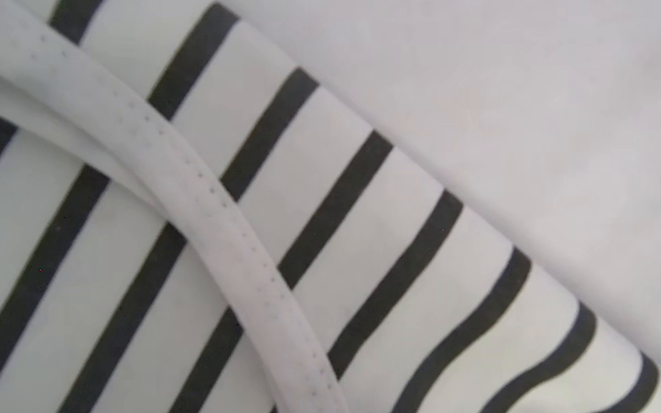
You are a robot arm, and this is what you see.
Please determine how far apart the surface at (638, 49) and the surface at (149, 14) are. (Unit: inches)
Approximately 4.2 in
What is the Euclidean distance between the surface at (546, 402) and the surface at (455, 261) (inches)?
Approximately 1.4 in
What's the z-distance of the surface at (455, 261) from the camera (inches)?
Approximately 3.7 in
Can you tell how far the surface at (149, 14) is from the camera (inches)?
Approximately 3.6 in
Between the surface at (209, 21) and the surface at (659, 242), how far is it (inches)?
Approximately 4.3 in
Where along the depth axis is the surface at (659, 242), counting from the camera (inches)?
Approximately 4.1 in
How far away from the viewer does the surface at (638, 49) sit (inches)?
Approximately 4.3 in
